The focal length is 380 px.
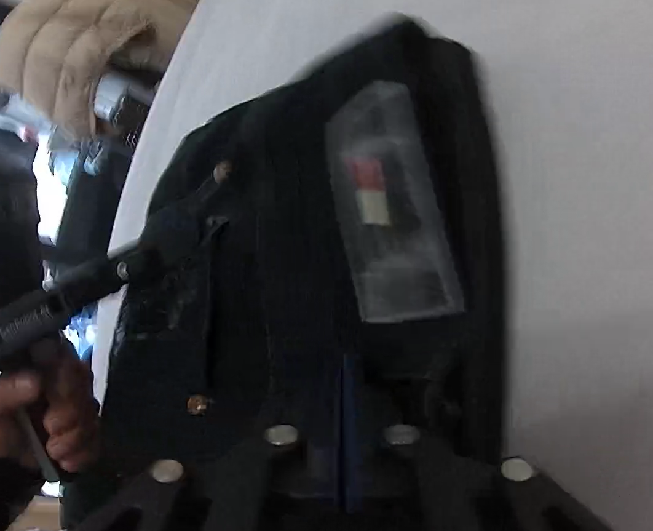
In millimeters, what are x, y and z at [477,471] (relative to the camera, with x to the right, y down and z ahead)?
(32, 44, 68)

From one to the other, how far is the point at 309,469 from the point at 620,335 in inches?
4.07

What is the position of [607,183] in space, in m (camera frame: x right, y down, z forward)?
(0.099, -0.029, 0.105)

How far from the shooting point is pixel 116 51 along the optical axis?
103.3 centimetres

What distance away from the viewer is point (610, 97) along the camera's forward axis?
10.7 cm

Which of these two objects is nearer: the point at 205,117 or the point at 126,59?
the point at 205,117

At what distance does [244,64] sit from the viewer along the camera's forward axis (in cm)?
34.2

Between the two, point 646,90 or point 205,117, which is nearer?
point 646,90

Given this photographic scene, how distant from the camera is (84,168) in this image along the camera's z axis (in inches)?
51.12

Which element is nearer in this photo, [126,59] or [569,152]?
[569,152]

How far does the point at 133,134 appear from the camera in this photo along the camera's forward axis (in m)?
1.409

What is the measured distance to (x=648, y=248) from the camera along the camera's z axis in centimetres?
9.2

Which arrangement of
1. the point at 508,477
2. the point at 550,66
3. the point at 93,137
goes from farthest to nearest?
1. the point at 93,137
2. the point at 550,66
3. the point at 508,477

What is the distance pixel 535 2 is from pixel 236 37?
1.163 ft

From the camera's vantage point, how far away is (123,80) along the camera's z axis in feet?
3.942

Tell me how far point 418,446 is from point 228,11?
0.584 meters

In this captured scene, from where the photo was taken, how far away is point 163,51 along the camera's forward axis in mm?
1283

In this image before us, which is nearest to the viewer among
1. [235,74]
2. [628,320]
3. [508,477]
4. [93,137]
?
[508,477]

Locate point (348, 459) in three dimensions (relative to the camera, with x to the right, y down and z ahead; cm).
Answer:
(0.5, 4.5, 8.0)

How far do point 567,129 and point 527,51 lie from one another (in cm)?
5.1

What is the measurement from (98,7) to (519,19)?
1.418m

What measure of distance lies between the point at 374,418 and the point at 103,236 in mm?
1577

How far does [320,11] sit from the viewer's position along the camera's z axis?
11.18 inches
